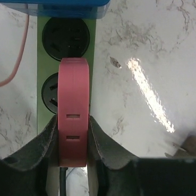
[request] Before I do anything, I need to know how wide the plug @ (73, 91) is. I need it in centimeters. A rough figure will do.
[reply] I'd say 2 centimeters.
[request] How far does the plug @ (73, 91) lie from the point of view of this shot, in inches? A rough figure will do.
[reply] Its depth is about 5 inches.
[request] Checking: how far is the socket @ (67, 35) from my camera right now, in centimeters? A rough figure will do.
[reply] Around 16 centimeters.
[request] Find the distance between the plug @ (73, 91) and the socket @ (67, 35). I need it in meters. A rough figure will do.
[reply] I'd say 0.06 meters.
